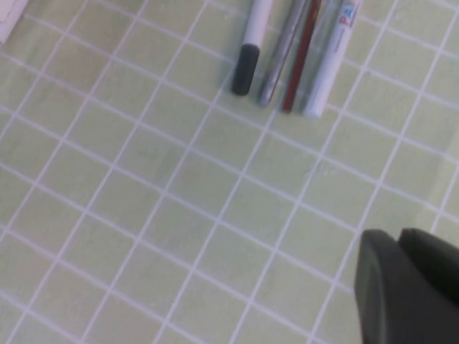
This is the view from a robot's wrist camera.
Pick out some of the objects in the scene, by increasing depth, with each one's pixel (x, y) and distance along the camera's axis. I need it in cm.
- white marker: [325, 79]; 34.1 cm
- white marker: [249, 55]; 34.7 cm
- silver metal pen: [276, 64]; 35.1 cm
- dark red pencil: [300, 61]; 35.2 cm
- white object: [259, 13]; 35.6 cm

